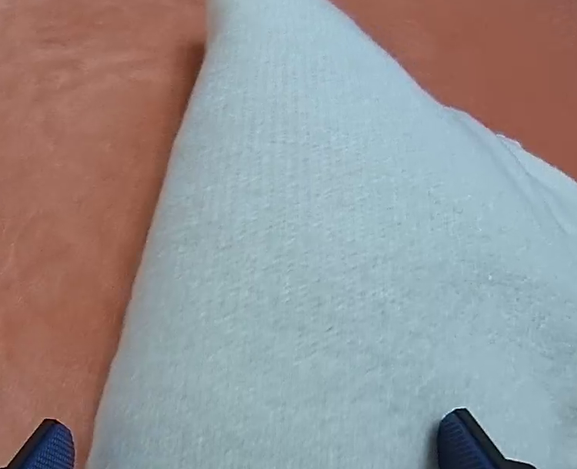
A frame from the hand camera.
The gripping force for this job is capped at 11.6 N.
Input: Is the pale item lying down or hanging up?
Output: Lying down
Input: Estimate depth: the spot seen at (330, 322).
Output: 0.112 m
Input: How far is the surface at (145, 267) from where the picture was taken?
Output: 0.129 m
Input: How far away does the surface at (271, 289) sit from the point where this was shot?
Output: 0.113 m
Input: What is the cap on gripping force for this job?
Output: 11.6 N
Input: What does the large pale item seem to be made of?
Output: Soft ribbed or knitted fabric
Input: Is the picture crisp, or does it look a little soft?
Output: It looks a little soft, with fine detail slightly blurred.
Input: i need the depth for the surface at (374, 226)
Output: 0.128 m
